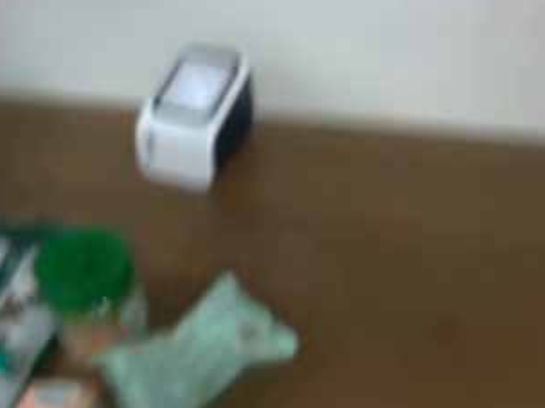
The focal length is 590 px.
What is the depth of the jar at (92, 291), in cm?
38.4
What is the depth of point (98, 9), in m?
0.654
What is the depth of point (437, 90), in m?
0.603
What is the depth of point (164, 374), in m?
0.375
